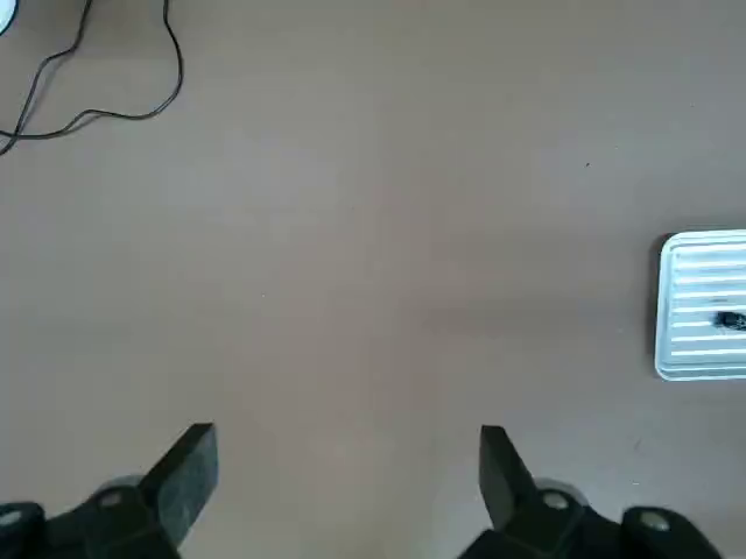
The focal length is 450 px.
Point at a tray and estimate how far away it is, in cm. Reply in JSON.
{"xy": [688, 268], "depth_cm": 58.3}
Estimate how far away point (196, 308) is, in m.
0.61
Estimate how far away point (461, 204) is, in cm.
58.1
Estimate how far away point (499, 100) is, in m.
0.56
